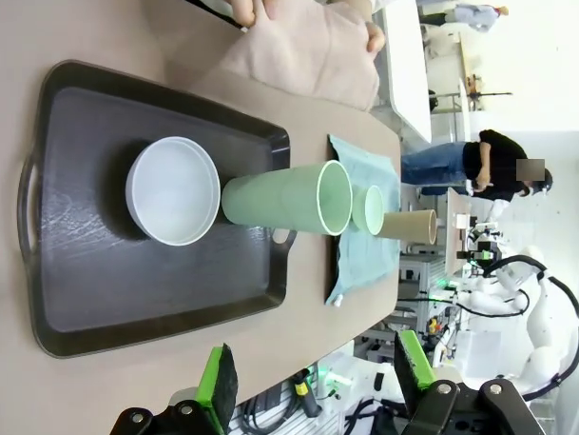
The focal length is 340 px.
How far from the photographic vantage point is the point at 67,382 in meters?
0.290

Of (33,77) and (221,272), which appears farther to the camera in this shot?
(221,272)

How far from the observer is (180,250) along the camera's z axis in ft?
1.476

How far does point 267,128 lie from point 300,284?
0.349 metres

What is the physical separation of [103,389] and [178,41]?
46.6 centimetres

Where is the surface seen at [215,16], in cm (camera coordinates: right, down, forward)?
(-12.0, -32.6, 48.7)

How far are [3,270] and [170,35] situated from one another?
1.191ft

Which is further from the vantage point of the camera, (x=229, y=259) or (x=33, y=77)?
(x=229, y=259)

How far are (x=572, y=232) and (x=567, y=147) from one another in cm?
131.7

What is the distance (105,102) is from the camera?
334 millimetres

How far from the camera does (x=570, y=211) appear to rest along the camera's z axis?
4.044 meters

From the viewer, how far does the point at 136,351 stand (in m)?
0.381

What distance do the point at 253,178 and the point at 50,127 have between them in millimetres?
273

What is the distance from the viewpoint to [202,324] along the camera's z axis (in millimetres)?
462

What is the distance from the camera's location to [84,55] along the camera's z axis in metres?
0.304

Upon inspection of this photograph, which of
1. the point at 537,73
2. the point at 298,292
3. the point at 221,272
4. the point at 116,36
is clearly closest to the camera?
the point at 116,36

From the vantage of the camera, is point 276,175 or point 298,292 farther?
point 298,292

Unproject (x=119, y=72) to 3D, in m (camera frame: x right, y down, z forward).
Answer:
(-0.192, -0.164, 0.335)

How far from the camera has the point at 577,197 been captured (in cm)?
398.2

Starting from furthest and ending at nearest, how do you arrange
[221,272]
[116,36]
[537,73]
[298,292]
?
[537,73] > [298,292] > [221,272] > [116,36]

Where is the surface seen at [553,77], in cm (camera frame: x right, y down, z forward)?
(400.5, -215.5, 383.4)

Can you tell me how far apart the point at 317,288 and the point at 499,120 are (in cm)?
527.2

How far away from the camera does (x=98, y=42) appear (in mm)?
317
